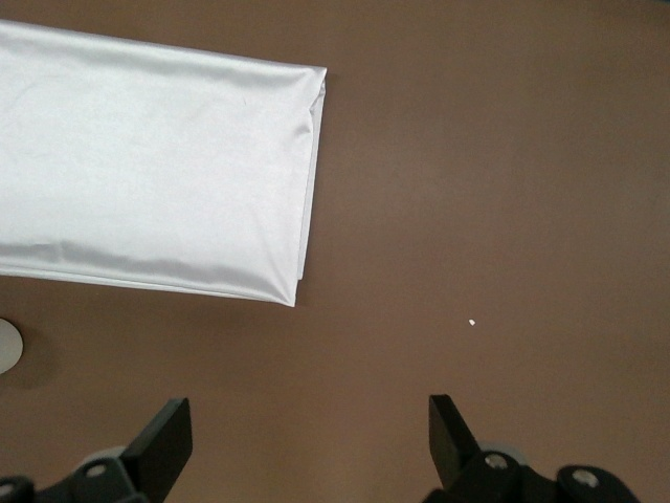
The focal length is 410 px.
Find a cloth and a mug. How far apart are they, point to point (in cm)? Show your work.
Cloth: pixel (147, 168), depth ≈ 59.1 cm
Mug: pixel (6, 346), depth ≈ 57.3 cm
Offset across the image ≈ 32.2 cm
Depth offset = 59.1 - 57.3 = 1.8 cm
Total distance = sqrt(offset across the image^2 + depth offset^2) = sqrt(32.2^2 + 1.8^2) = 32.3 cm
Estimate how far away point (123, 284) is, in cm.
59.8
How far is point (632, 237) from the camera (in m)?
0.647
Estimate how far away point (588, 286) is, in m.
0.652
